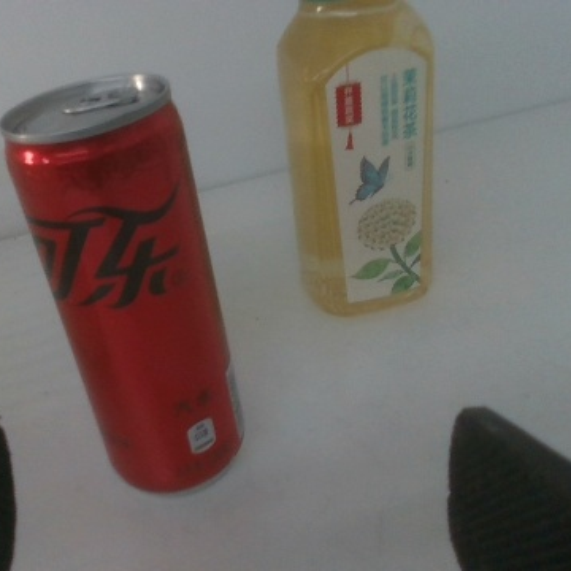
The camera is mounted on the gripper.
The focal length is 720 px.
true length of the red soda can: 152 mm
the red soda can - width: 52 mm
